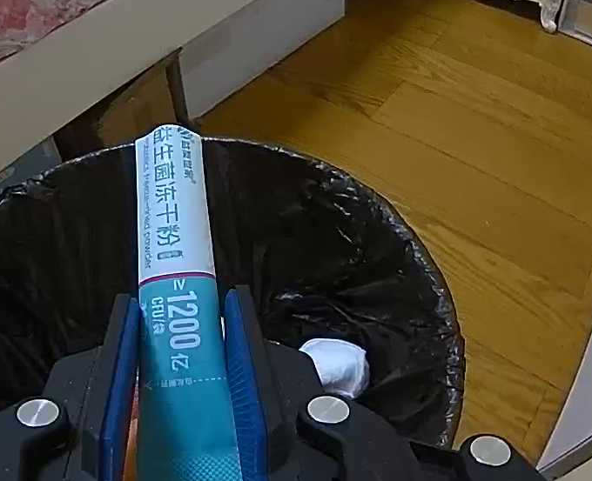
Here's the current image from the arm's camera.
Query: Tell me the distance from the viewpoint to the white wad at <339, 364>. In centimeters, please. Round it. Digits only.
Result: 30
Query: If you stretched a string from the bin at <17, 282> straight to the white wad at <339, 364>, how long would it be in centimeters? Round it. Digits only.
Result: 19
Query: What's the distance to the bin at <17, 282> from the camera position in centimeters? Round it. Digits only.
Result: 28
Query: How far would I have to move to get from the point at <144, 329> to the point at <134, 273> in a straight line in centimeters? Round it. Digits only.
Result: 21
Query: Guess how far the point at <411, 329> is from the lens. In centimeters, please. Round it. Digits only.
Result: 26
